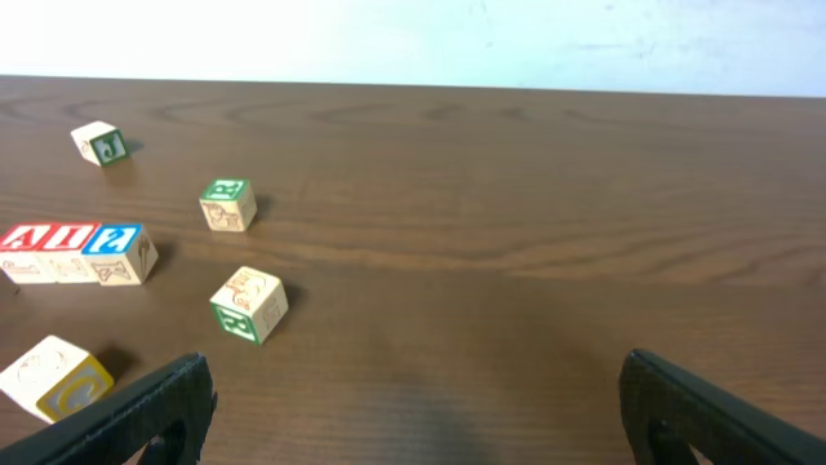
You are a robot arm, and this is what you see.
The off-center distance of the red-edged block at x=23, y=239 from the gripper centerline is 259 millimeters left.
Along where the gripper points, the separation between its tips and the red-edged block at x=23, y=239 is 177 millimeters.
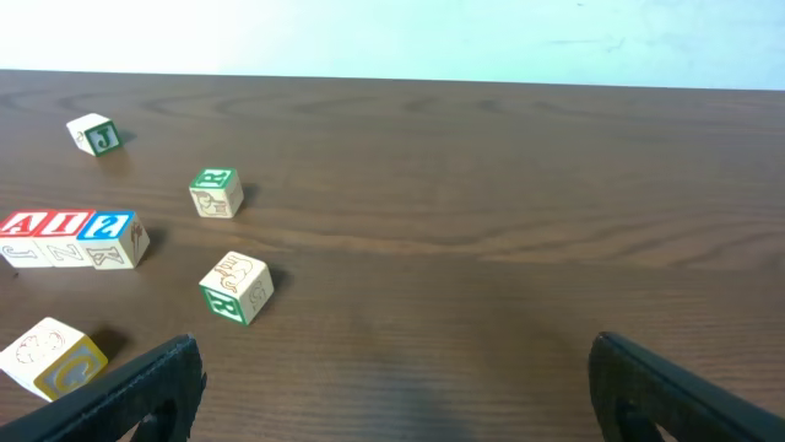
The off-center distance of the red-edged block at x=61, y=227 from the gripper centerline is 229 millimeters left.
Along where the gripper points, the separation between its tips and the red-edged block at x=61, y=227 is 175 millimeters.
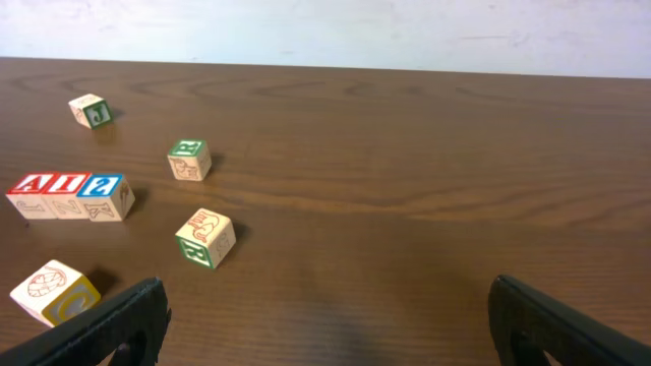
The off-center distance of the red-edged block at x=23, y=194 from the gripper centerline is 252 millimeters left.
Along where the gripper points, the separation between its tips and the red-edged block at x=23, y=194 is 172 millimeters.
